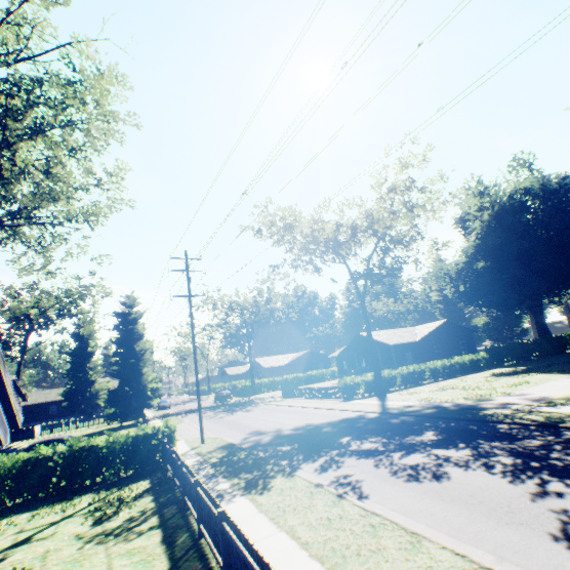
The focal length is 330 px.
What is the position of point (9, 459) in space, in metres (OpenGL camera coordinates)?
(-11.01, -7.03, -13.13)

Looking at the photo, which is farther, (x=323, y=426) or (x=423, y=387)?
(x=423, y=387)

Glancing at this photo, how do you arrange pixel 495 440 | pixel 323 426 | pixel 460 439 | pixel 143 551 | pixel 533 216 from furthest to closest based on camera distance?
1. pixel 533 216
2. pixel 323 426
3. pixel 460 439
4. pixel 495 440
5. pixel 143 551

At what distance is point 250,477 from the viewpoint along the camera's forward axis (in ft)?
37.0

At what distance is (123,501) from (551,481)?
41.4 ft

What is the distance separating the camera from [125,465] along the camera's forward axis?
14.7 metres

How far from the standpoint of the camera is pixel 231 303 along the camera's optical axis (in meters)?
60.0

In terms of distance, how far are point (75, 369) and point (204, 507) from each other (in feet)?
214

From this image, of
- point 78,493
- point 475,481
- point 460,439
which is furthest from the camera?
point 78,493

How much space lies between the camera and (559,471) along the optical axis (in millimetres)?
8095

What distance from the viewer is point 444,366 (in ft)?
114

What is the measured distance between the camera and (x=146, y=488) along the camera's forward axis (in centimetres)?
1227

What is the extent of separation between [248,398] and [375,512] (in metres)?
44.6

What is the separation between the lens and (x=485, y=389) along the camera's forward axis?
2302 centimetres

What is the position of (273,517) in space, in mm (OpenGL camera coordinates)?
(-282, -5682, -7879)

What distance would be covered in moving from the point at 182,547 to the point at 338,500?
3811 mm

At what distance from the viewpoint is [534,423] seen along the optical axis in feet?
40.3

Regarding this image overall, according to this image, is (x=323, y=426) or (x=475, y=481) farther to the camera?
(x=323, y=426)

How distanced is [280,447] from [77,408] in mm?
60680

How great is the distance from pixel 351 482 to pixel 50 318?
162ft

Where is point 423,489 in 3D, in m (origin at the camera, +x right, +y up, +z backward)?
(3.60, -5.30, -8.31)

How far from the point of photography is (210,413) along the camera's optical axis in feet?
120
